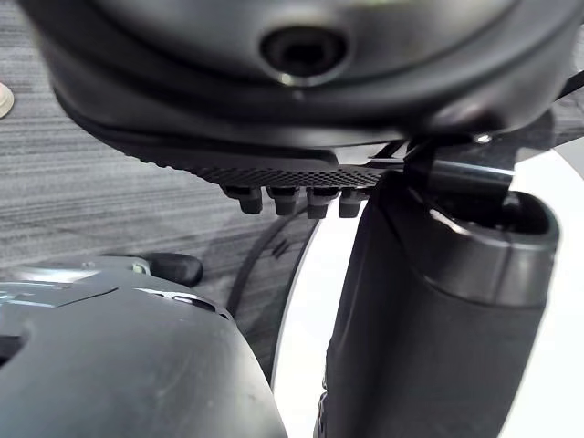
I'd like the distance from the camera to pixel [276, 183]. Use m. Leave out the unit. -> 0.093
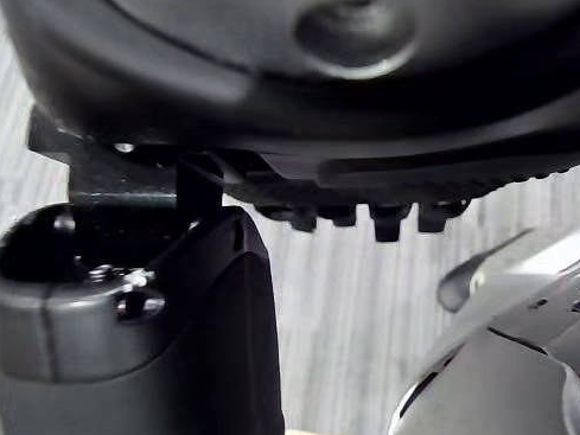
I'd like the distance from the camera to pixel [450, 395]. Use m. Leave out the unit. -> 0.156
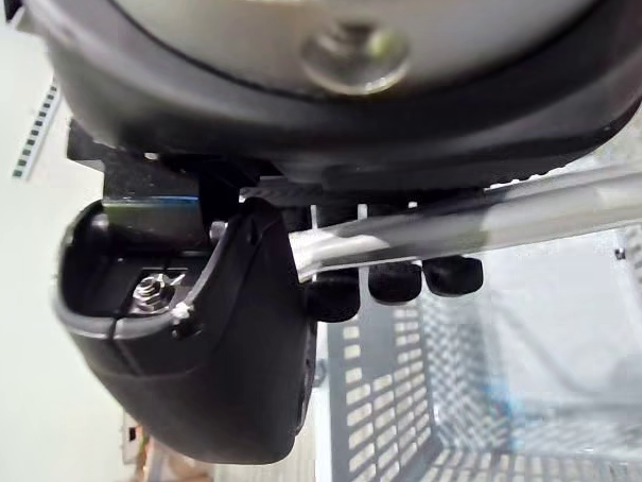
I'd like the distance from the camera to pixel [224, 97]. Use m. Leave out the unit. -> 0.047
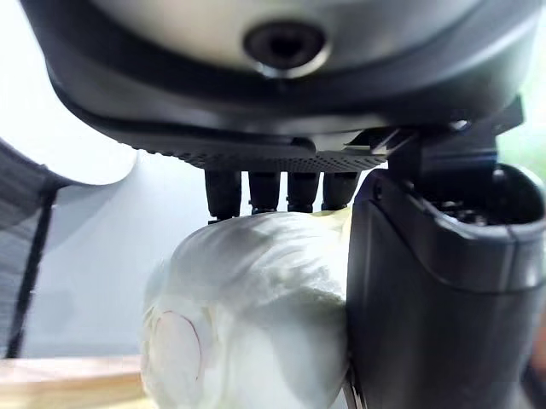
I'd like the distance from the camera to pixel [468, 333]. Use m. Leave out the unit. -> 0.041
